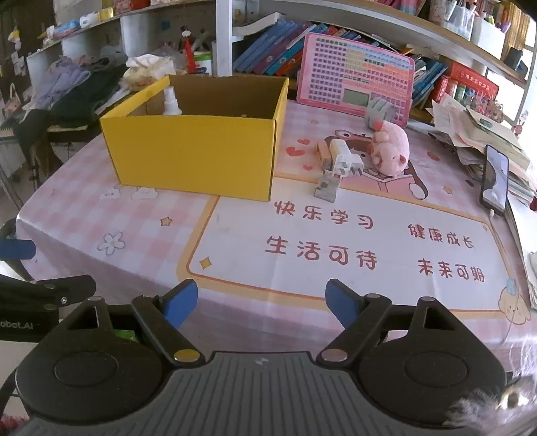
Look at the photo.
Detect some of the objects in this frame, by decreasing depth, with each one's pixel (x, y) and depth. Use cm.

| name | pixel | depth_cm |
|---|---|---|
| book | [261, 66] | 65.9 |
| book | [292, 64] | 62.8 |
| book | [275, 33] | 57.5 |
| book | [288, 30] | 56.0 |
| pink learning board | [340, 74] | 55.6 |
| book | [257, 26] | 53.4 |
| book | [320, 28] | 53.2 |
| red box | [441, 85] | 51.9 |
| dark green cloth | [77, 108] | 48.5 |
| white pen holder | [378, 109] | 47.9 |
| pink pig plush toy | [390, 153] | 36.8 |
| white bottle | [171, 107] | 35.6 |
| yellow cardboard box | [225, 142] | 27.7 |

